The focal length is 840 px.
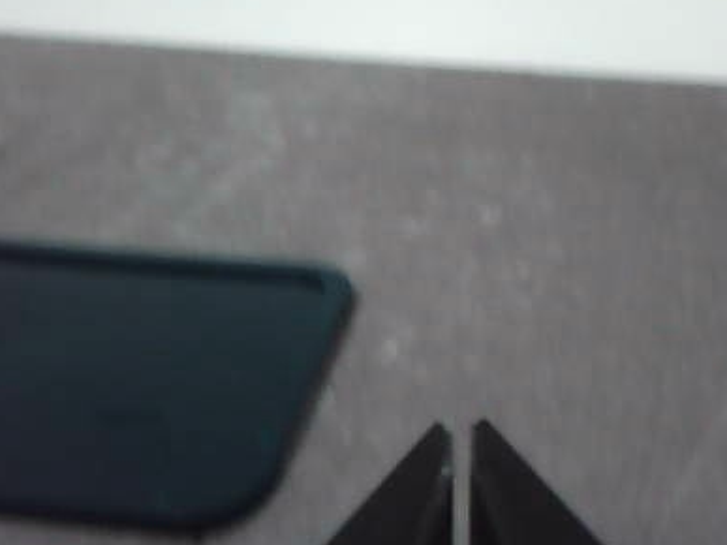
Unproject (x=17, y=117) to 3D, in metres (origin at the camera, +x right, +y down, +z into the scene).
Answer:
(-0.235, -0.107, 0.611)

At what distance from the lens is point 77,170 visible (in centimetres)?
53.4

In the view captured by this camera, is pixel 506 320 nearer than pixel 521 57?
Yes

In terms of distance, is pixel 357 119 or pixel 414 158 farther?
pixel 357 119

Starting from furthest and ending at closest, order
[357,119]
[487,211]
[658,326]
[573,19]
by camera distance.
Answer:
1. [573,19]
2. [357,119]
3. [487,211]
4. [658,326]

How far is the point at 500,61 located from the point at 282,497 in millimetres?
497

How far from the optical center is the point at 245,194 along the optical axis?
501 mm

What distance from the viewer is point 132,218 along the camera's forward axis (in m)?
0.475

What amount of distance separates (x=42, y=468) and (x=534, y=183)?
0.316 metres

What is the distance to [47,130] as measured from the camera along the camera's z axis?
589 millimetres

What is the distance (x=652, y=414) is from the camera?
1.065 feet

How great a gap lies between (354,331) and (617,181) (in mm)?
221

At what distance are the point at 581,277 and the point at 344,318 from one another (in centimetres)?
12.1

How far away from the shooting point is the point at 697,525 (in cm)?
27.7

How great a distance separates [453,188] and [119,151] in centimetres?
21.6

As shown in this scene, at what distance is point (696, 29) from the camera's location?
65.1 cm

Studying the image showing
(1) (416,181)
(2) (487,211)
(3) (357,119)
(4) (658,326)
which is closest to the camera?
(4) (658,326)

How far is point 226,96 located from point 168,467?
0.394m

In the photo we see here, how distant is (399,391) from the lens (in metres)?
0.342

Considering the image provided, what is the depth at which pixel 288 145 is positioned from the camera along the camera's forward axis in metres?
0.562

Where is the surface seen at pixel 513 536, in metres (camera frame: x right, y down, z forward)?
(0.016, 0.027, 0.088)

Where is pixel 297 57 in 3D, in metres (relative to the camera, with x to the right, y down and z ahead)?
(-0.056, -0.184, 0.729)

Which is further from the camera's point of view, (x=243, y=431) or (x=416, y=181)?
(x=416, y=181)
